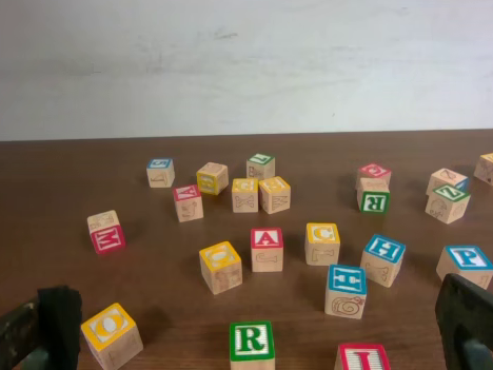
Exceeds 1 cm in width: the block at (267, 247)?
Yes
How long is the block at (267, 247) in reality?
4.1 cm
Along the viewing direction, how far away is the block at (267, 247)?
31.8 cm
